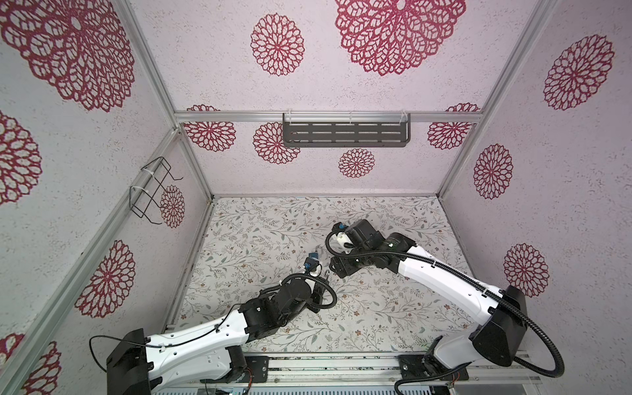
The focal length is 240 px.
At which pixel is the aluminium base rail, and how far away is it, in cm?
(371, 369), 76.6 cm
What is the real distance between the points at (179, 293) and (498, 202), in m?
1.257
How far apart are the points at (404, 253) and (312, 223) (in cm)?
64.9
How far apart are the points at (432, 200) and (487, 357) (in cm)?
87.3
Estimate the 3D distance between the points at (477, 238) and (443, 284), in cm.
69.0
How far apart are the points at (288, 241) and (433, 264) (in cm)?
67.0
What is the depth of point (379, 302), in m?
0.893
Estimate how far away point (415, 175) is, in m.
1.207
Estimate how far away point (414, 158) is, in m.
1.125
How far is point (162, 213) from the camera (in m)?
0.903
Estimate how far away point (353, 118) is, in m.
0.944
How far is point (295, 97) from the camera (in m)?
0.912
